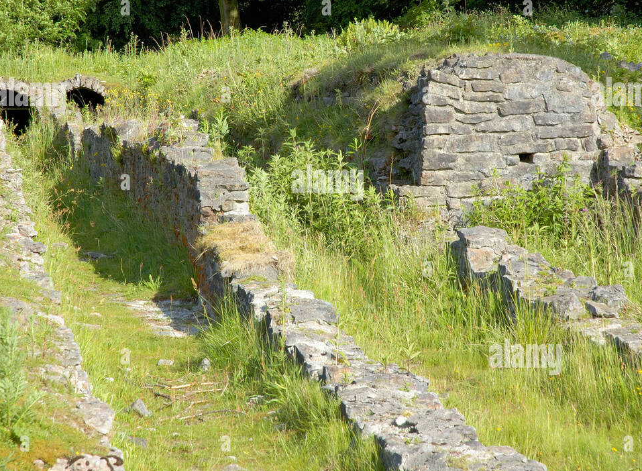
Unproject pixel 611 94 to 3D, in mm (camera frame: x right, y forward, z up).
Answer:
(4189, 9579, 2037)

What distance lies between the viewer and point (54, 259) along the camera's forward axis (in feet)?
26.6

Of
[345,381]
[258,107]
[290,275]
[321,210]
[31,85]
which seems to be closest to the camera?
[345,381]

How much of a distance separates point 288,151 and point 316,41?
272 inches

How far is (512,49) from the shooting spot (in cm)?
1097

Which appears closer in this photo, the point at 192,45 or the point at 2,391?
the point at 2,391

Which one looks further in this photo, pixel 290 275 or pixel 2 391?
pixel 290 275

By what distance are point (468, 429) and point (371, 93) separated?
26.2 feet

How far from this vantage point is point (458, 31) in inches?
479

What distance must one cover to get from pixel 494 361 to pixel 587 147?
4928 millimetres

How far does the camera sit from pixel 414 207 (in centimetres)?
862

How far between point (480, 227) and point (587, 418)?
10.0 ft

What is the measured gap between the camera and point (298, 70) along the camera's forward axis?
13730 millimetres

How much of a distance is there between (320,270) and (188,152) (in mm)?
3216

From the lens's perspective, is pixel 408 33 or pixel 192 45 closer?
pixel 408 33

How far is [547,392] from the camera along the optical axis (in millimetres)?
4773

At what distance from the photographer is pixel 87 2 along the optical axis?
24.7 meters

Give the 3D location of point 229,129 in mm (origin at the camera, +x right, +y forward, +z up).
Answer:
(-1813, 13309, 2104)

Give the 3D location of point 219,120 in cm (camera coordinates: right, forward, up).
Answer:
(-173, 1144, 197)

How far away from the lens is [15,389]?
334 centimetres

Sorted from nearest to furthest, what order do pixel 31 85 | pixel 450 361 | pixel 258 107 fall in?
pixel 450 361 → pixel 258 107 → pixel 31 85

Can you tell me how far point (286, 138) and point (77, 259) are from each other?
3.61 m

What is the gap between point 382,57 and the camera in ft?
39.9
